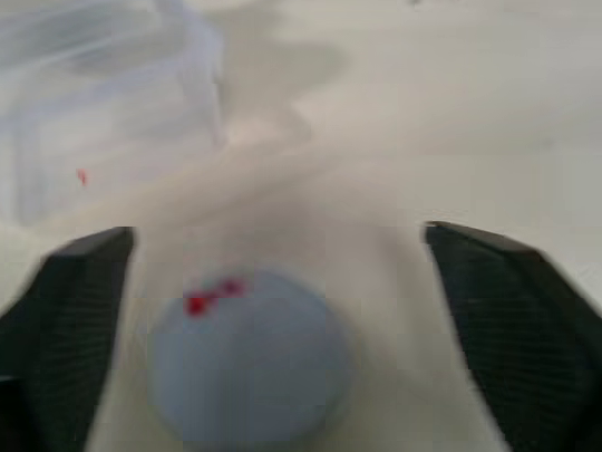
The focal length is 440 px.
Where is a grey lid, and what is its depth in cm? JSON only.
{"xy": [249, 359], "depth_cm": 9.4}
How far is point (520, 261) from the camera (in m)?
0.07
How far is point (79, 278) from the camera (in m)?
0.07
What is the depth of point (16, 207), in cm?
15.4
